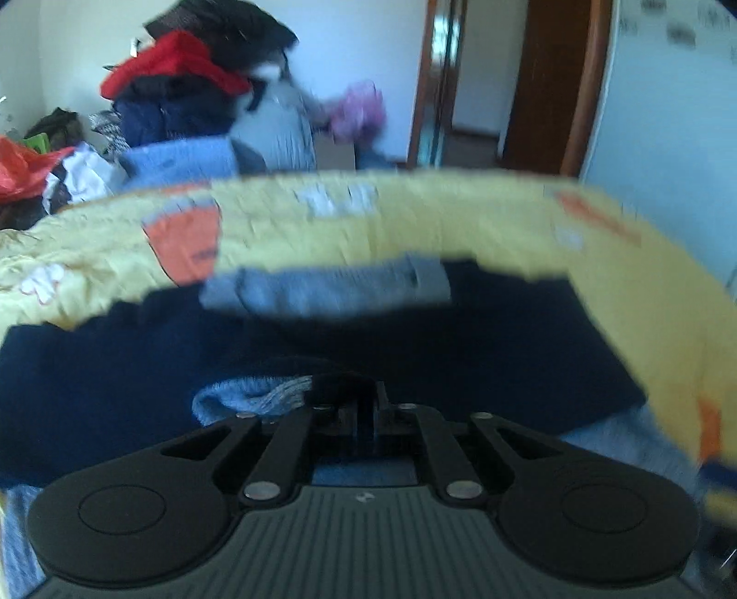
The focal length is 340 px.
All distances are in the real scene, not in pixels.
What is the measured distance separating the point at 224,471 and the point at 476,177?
560 millimetres

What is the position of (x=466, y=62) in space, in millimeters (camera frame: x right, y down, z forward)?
(1148, -2692, 3003)

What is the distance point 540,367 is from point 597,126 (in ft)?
4.185

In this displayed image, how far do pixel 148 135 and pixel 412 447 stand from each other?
57.88 inches

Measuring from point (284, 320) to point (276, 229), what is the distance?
0.445ft

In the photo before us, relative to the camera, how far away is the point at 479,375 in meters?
0.201

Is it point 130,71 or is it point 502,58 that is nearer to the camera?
point 130,71

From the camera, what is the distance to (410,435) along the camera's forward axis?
90 millimetres

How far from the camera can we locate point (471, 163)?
2.767 meters

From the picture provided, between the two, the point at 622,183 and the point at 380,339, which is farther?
the point at 622,183

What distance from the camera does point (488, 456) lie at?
0.075m

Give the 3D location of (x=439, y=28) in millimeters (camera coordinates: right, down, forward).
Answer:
(885, -3210, 2966)

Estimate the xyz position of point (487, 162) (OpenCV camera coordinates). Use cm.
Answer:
(113.3, -129.6, 280.0)

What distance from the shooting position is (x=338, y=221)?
35.1cm

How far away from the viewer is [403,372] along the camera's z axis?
202 millimetres

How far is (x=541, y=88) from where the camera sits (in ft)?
5.573

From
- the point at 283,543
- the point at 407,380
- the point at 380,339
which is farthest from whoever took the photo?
the point at 380,339

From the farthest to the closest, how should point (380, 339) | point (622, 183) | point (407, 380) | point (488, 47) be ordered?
point (488, 47) > point (622, 183) > point (380, 339) > point (407, 380)

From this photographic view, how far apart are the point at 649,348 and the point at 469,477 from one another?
0.997 feet

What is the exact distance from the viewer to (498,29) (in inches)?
105.98

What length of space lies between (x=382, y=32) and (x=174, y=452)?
7.381 ft

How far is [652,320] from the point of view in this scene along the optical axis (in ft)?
0.890
